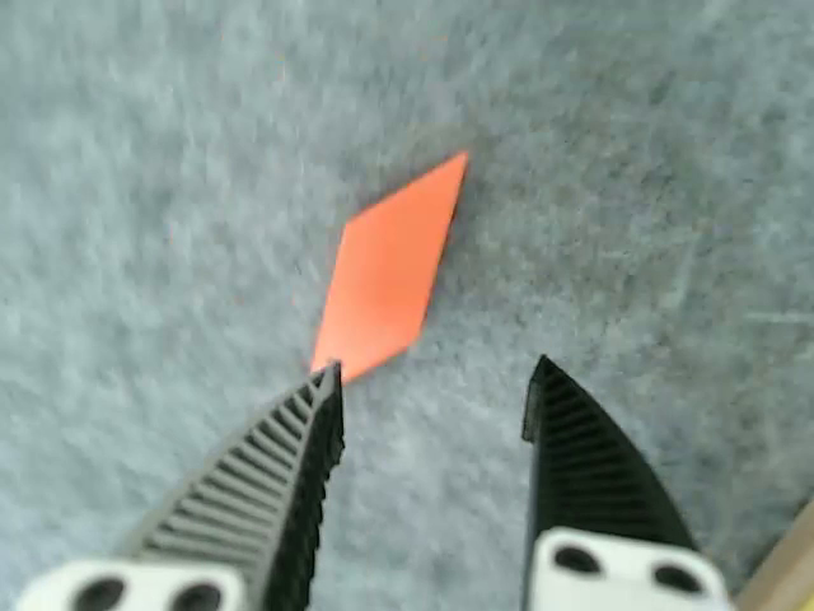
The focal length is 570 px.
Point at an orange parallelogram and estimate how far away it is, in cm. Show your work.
Location: (388, 267)
Opposite edges: (339, 248), (435, 275)
Size in pixels = √((435 − 339)² + (275 − 248)²) = 100 px
Physical size ≈ 2.5 cm
Distance from the camera = focal length × physical size ÷ size in pixels = 570 × 2.5 ÷ 100 = 14.2 cm
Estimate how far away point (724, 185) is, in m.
0.145
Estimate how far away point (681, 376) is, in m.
0.157
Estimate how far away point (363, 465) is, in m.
0.166
